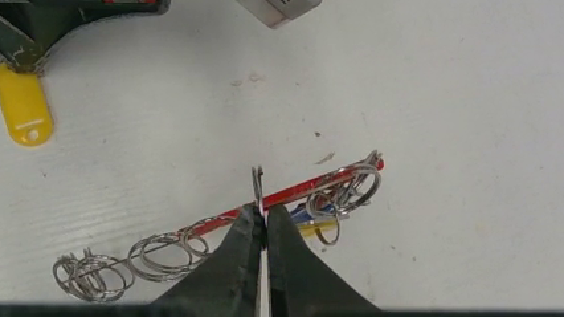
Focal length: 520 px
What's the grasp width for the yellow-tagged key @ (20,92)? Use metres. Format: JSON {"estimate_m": 0.022}
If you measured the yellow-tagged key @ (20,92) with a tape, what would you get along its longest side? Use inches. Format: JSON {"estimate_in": 1.6}
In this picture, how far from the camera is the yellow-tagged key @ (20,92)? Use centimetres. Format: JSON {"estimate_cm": 27.6}
